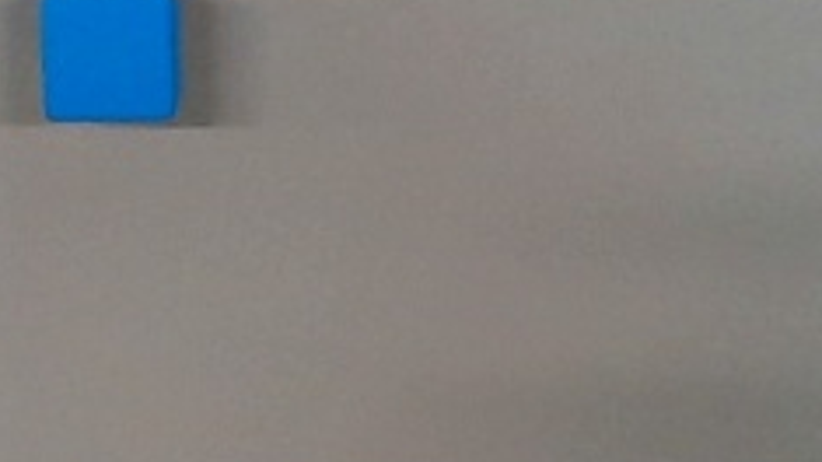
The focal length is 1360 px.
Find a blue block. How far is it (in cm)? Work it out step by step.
Position in the image: (106, 33)
Endpoints: (43, 52), (180, 52)
Apparent size = 180 − 43 = 137 px
Real size ≈ 5.1 cm
Depth = focal length × real size ÷ apparent size = 1360 × 5.1 ÷ 137 = 50.6 cm
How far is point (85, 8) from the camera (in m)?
0.502
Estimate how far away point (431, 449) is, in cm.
59.5
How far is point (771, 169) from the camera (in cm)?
56.0
